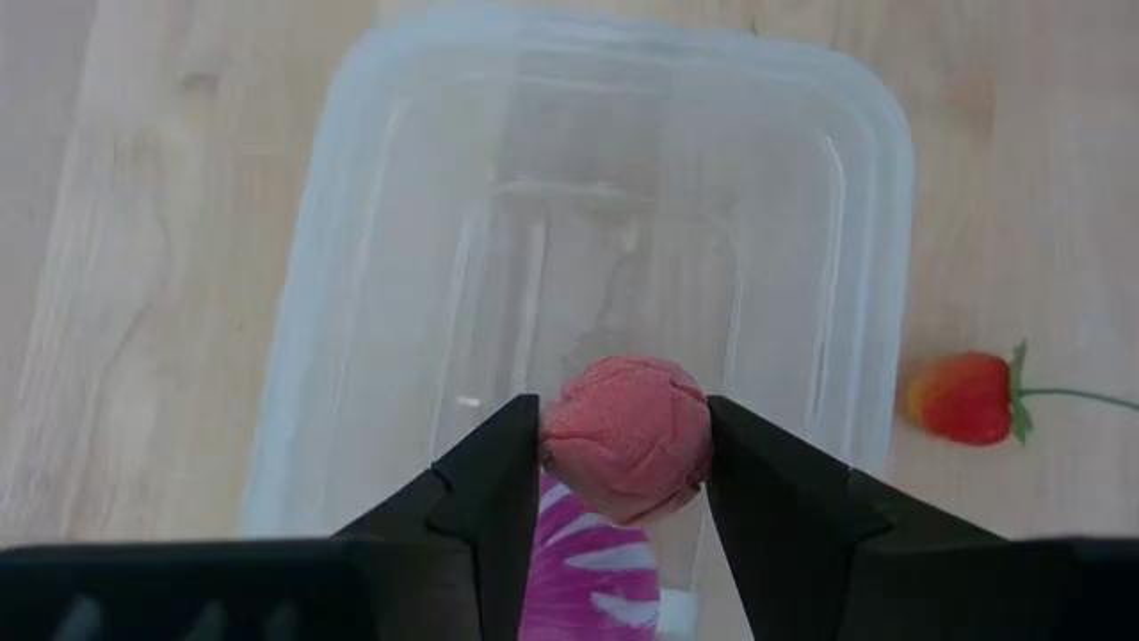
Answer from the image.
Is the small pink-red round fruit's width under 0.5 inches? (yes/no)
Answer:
No
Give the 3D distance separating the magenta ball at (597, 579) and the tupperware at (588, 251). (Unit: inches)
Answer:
3.6
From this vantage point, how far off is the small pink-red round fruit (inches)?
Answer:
3.5
